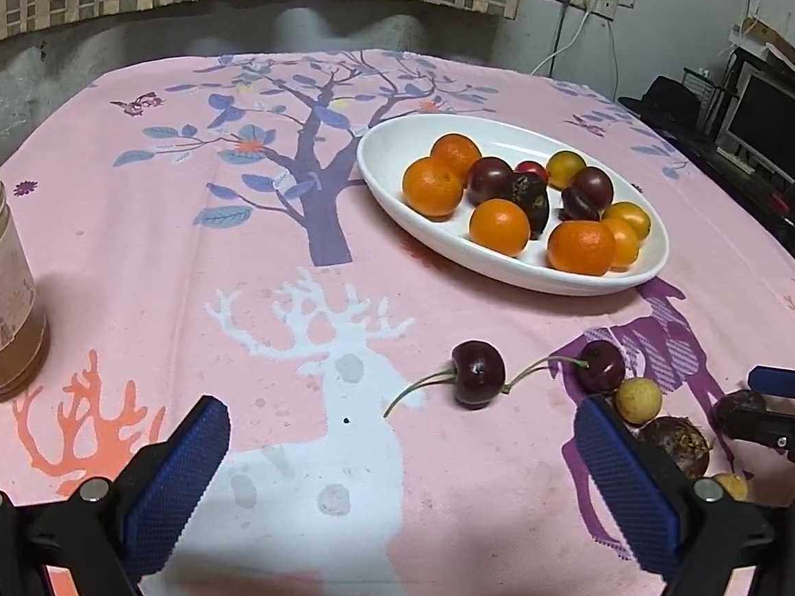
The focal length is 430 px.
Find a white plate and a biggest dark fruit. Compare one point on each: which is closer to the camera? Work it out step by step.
White plate: at (393, 144), depth ≈ 34.7 cm
Biggest dark fruit: at (477, 363), depth ≈ 18.4 cm
Comparison: 18.4 < 34.7
Answer: biggest dark fruit
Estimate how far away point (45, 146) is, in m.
0.305
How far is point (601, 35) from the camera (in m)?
1.093
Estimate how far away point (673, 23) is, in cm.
106.9
